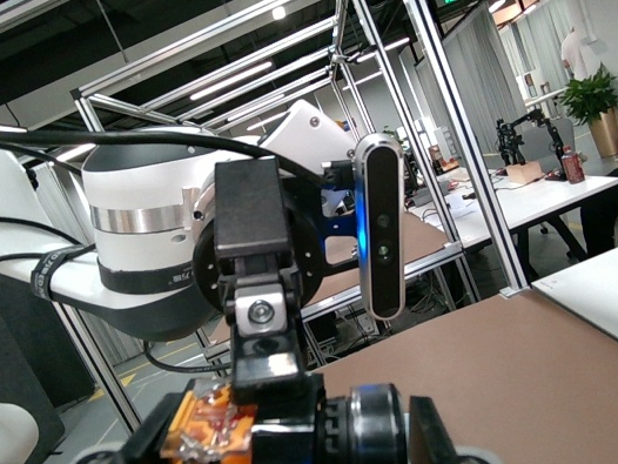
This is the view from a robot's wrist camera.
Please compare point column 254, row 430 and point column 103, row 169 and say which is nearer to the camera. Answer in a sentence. Point column 254, row 430 is closest.
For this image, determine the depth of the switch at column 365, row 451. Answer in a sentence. It's roughly 5 in from the lens.
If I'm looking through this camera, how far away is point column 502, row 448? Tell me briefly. 28 in or so.
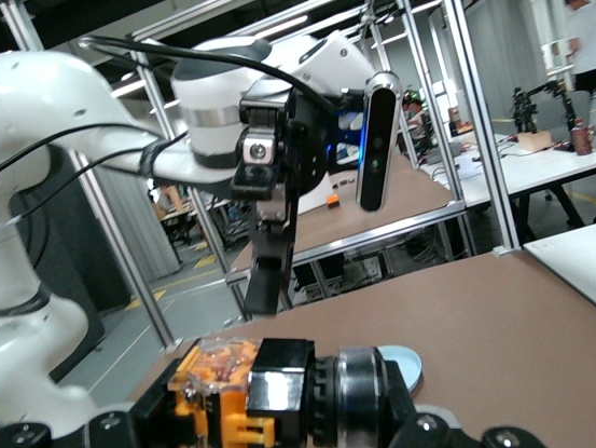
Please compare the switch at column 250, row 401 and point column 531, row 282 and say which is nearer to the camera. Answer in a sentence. The switch at column 250, row 401 is closest.
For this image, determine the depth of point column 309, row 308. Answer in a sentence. It's roughly 54 in from the lens.
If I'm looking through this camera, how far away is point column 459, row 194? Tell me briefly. 75 in or so.
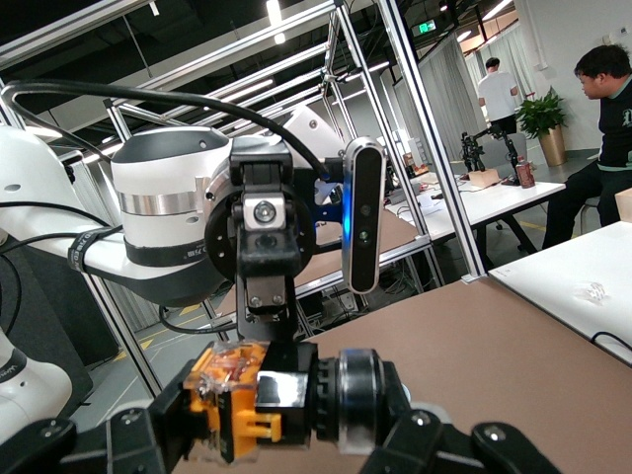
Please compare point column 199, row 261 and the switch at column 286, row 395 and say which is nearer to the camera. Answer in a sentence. The switch at column 286, row 395 is closest.
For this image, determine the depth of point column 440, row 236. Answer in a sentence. It's roughly 74 in from the lens.
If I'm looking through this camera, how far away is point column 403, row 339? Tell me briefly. 42 in or so.
